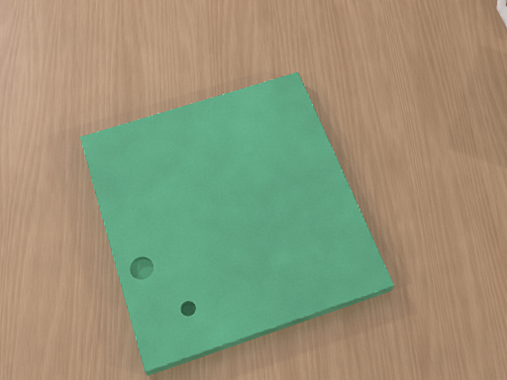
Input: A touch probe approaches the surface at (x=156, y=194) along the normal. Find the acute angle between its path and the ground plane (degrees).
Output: 90 deg.
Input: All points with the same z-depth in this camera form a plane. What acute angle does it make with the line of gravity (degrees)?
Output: 65 deg.
